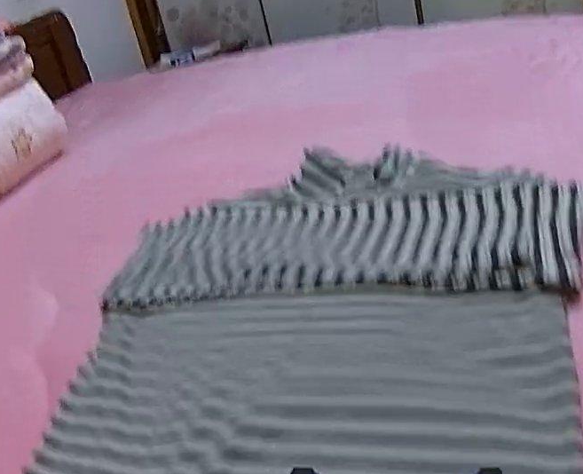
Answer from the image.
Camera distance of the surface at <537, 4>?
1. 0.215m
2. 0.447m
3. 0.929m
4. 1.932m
4. 1.932m

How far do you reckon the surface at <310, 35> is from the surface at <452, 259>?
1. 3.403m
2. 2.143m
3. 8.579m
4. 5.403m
2. 2.143m

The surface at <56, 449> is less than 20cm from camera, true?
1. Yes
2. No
2. No

